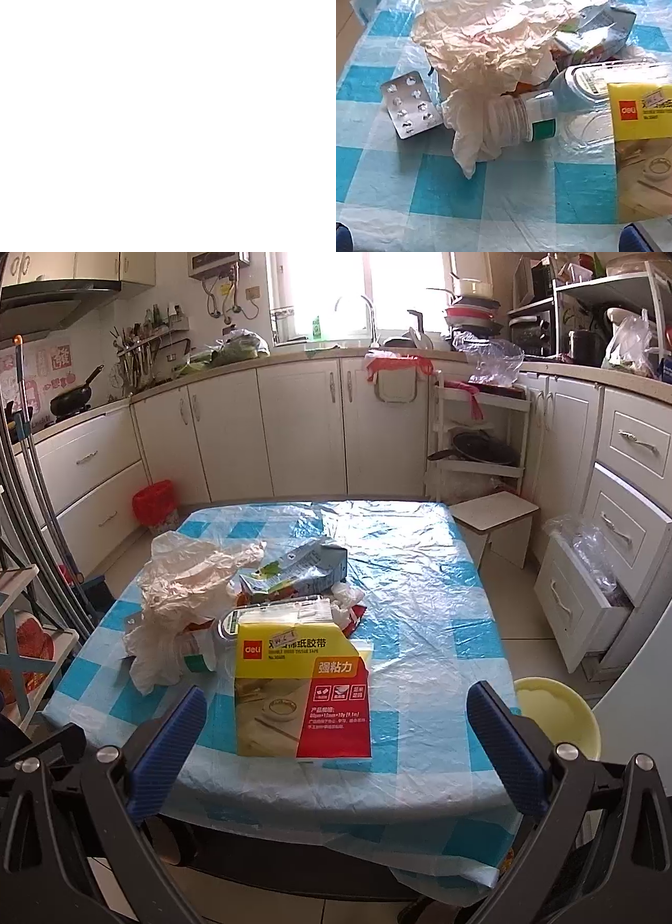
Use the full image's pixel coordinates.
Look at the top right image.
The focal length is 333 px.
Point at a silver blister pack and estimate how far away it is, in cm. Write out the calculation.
Location: (411, 103)
Opposite edges: (388, 113), (429, 96)
Size in pixels = sqrt((429 - 388)^2 + (113 - 96)^2) = 44 px
Physical size ≈ 4.4 cm
Depth = focal length * physical size / size in pixels = 333 * 4.4 / 44 = 33.3 cm
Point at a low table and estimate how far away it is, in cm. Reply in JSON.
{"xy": [431, 213], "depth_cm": 24.8}
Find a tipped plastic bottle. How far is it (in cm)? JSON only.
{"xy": [529, 119], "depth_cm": 25.2}
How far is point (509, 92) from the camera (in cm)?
26.6
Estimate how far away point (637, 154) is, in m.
0.228
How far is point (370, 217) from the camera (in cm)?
24.5
